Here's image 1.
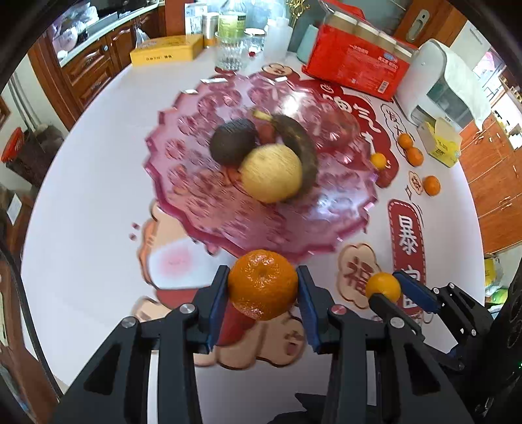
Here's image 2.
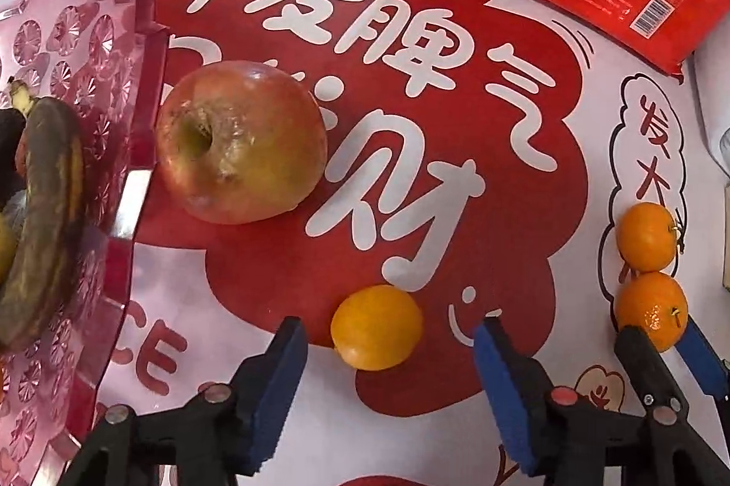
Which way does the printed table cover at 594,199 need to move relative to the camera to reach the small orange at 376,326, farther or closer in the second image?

Closer

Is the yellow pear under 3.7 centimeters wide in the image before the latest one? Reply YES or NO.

NO

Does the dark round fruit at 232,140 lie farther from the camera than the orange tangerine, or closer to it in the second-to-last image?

Farther

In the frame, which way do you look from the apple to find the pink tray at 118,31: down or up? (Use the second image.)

Up

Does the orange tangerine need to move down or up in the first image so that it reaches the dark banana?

Up

